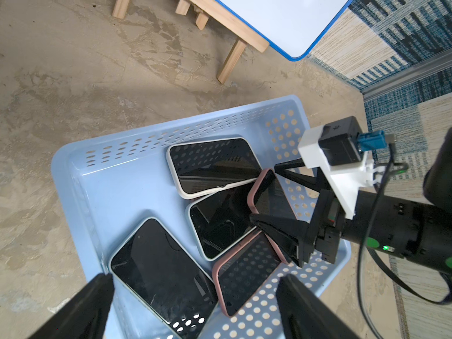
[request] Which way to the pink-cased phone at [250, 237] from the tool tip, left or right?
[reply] right
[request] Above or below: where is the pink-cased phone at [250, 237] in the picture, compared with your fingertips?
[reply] above
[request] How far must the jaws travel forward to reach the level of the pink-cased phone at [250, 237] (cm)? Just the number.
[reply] 16.0
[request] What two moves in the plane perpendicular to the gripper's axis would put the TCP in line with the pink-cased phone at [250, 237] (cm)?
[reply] 7.9 to the right, 12.8 down
